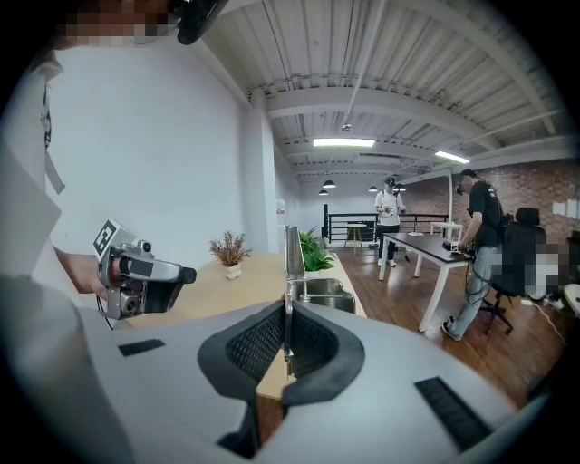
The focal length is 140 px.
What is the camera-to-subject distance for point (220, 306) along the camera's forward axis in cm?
50.5

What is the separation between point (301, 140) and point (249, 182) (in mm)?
2391

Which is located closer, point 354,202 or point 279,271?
point 279,271

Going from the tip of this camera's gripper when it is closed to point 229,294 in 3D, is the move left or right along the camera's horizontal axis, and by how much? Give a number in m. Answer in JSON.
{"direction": "left", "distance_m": 0.271}

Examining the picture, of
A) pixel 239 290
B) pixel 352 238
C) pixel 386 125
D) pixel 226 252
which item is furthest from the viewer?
pixel 352 238

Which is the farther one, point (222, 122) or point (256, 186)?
point (256, 186)

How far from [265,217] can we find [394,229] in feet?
7.592

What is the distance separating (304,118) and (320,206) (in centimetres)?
356.1

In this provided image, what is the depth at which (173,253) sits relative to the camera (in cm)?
70.6

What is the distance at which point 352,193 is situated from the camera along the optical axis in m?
5.143

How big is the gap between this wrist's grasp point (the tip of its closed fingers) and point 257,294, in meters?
0.564

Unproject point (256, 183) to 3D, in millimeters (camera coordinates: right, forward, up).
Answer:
(-406, 1656, 641)

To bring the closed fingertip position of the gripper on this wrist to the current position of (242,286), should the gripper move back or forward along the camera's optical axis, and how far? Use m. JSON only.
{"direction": "forward", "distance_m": 0.560}

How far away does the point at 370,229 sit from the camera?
3.828 meters

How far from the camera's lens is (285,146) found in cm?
338.3

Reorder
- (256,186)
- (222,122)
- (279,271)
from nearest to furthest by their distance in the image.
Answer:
(279,271) → (222,122) → (256,186)

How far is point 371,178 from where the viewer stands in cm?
494.1

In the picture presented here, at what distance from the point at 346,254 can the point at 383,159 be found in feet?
10.283

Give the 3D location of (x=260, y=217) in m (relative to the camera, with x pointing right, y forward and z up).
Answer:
(-0.356, 1.748, 0.207)

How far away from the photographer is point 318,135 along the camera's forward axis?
9.284ft

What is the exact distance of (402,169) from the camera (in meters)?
3.750

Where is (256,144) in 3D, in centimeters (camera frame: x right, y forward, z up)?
(-39.8, 155.0, 114.6)

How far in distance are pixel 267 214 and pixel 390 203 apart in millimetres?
2121

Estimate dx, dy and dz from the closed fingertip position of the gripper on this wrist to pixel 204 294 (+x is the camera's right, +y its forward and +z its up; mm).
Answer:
(-411, 485, -248)

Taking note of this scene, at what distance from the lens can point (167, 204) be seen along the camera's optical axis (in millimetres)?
658

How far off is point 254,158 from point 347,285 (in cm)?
171.5

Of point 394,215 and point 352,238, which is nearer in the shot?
point 394,215
